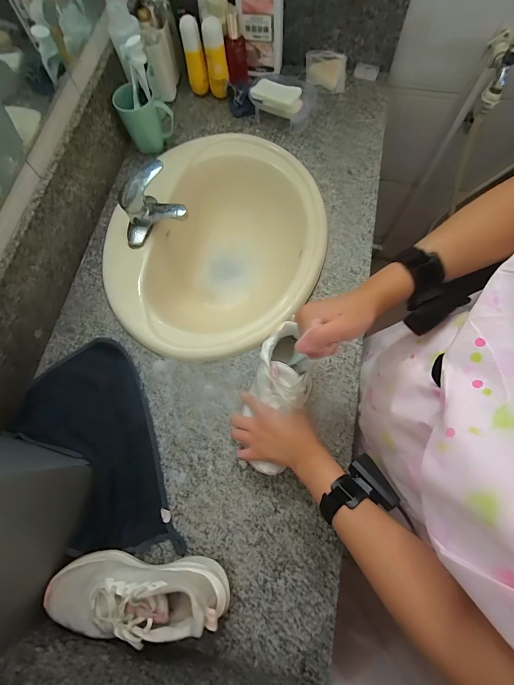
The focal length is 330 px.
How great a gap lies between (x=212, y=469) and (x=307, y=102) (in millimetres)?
799

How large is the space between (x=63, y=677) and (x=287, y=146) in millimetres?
961

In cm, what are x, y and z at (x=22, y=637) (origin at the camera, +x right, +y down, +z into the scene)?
(-30.3, 38.0, 42.2)

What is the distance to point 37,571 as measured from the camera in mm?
465

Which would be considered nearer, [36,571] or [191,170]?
[36,571]

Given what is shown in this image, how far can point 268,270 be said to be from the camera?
29.47 inches

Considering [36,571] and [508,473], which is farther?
[36,571]

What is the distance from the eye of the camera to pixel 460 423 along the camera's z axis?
0.832ft

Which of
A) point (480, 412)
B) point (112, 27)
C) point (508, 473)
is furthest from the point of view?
point (112, 27)

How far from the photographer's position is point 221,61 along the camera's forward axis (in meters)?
0.722

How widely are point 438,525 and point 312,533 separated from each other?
0.294 metres

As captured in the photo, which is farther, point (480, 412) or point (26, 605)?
point (26, 605)

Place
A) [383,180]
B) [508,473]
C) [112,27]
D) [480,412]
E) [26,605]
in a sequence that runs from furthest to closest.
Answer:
1. [383,180]
2. [112,27]
3. [26,605]
4. [480,412]
5. [508,473]

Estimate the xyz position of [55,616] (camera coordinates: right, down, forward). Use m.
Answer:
(-0.276, 0.375, 0.448)

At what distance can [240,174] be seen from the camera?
75.2 cm

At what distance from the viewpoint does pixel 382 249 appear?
1.368m

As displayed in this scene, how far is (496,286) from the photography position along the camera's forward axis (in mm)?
275

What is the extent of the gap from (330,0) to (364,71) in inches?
6.03

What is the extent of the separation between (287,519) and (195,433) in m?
0.204

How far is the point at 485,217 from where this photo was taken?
0.350 m

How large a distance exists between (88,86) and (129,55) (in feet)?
0.322

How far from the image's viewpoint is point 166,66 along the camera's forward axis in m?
0.735

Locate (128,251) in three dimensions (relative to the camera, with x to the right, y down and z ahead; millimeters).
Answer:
(-265, -186, 673)
